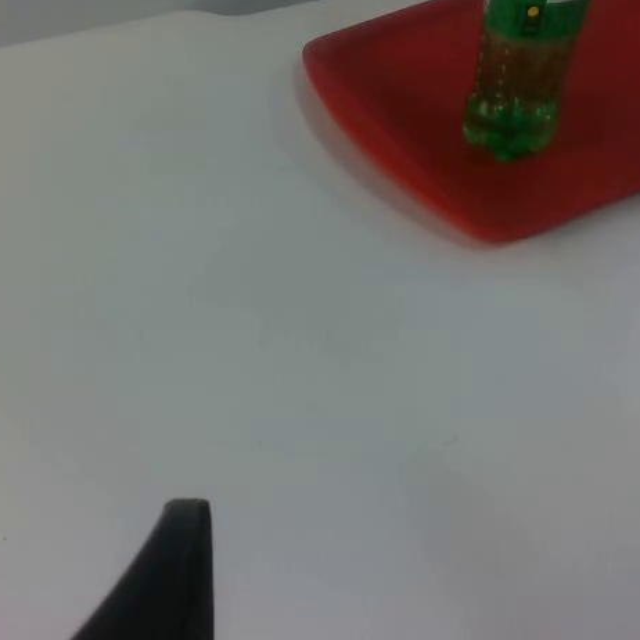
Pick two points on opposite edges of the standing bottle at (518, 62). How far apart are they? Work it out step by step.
Actual span ≈ 5.4 cm
Endpoints: (478, 56), (565, 71)
Apparent span = √((565 − 478)² + (71 − 56)²) = 88 px
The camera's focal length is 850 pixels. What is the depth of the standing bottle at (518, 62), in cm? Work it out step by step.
Distance = focal length × actual span ÷ apparent span = 850 × 5.4 ÷ 88 = 52.2 cm
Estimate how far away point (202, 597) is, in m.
0.091
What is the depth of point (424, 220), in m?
0.558
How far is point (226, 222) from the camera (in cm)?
56.7
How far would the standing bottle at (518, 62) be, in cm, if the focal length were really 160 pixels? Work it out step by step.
Distance = focal length × actual span ÷ apparent span = 160 × 5.4 ÷ 88 = 9.8 cm
